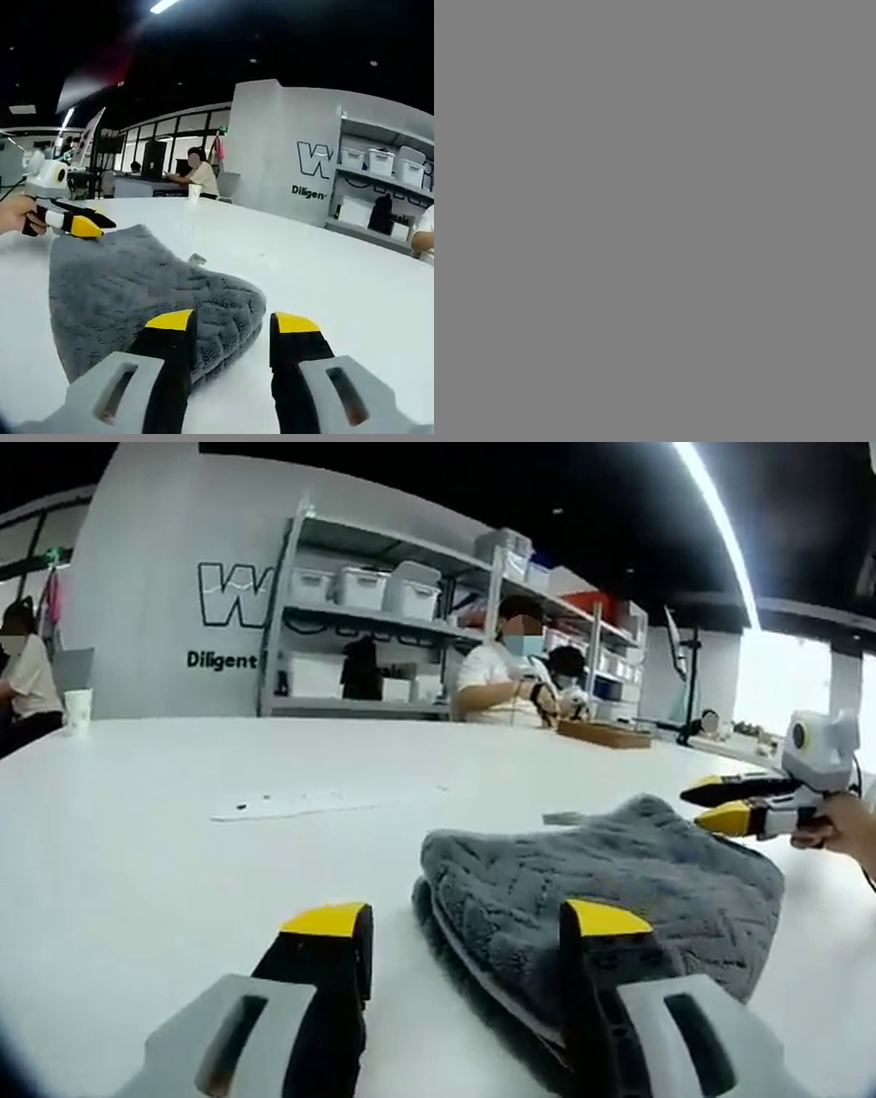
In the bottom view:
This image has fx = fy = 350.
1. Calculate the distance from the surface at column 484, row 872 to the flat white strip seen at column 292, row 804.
Straight line: 217 millimetres.
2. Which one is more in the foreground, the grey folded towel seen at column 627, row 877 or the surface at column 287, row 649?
Going with the grey folded towel seen at column 627, row 877.
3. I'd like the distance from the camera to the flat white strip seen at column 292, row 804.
Roughly 306 millimetres from the viewpoint.
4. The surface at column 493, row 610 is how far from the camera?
It's roughly 2338 millimetres from the lens.
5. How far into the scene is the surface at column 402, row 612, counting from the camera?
Roughly 2001 millimetres from the viewpoint.
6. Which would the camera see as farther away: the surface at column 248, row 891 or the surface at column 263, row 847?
The surface at column 263, row 847 is further away.
